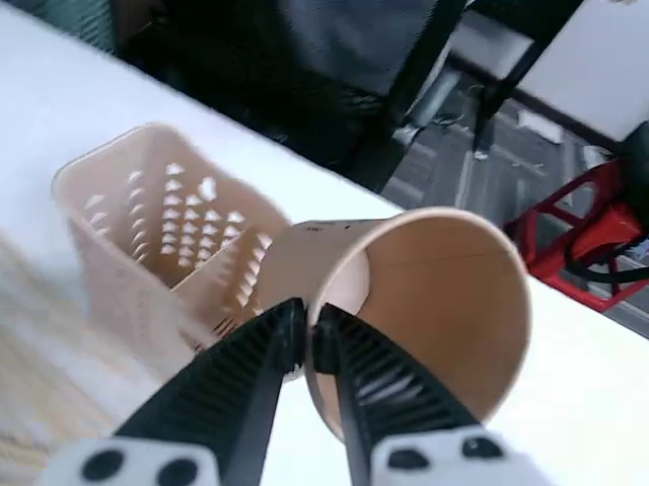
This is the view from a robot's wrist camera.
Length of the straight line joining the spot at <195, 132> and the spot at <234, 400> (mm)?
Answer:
414 millimeters
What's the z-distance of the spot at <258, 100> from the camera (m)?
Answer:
0.743 meters
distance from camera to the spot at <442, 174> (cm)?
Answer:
164.6 centimeters
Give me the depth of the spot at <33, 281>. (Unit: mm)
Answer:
333 millimeters
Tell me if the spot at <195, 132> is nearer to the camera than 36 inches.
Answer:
yes
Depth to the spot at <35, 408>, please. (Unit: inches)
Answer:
11.5 inches
